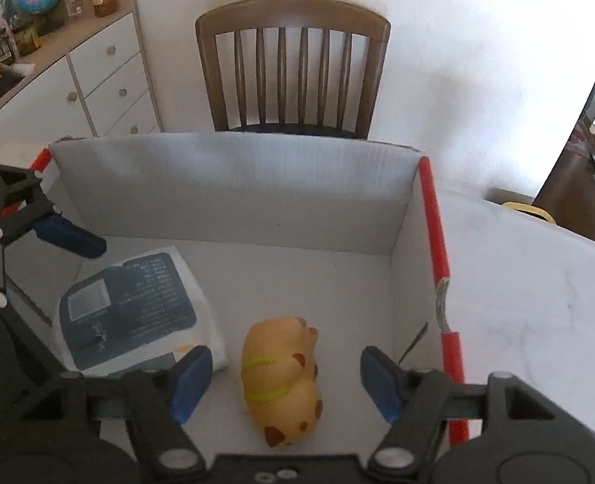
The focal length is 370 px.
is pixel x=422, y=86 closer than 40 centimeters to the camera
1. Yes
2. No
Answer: 2
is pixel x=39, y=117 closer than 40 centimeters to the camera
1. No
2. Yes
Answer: 1
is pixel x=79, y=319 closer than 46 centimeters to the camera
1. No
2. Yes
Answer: 2
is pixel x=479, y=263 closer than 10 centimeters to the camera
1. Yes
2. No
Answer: 2
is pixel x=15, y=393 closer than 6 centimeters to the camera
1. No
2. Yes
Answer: 1
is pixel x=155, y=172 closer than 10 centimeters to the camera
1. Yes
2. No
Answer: 2
